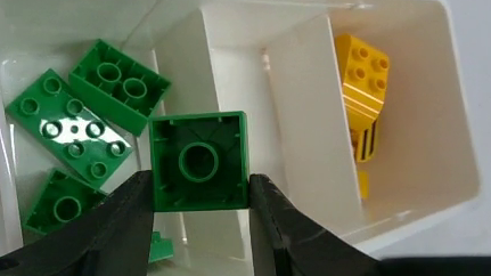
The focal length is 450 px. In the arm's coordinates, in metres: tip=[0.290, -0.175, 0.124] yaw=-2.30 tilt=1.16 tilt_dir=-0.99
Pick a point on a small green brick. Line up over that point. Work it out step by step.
Small green brick: pixel (47, 108)
Where the gripper would land: (208, 183)
Gap right in the image ≈ -0.039 m
Gap up in the image ≈ 0.045 m
Image right, in the arm's axes = (cos(yaw), sin(yaw)) = (cos(-2.30), sin(-2.30)) = (-0.666, -0.746)
Image up, in the arm's axes = (-sin(yaw), cos(yaw)) = (0.746, -0.666)
Move = gap right · image right + gap up · image up = -0.039 · (-0.666, -0.746) + 0.045 · (0.746, -0.666) = (0.060, -0.001) m
Goal = tip + move = (0.290, -0.175) + (0.060, -0.001) = (0.350, -0.176) m
Distance to move = √(0.060² + (-0.001)²) = 0.060 m
Lined up before moving (within 0.02 m)? 0.060 ≥ 0.02, so no
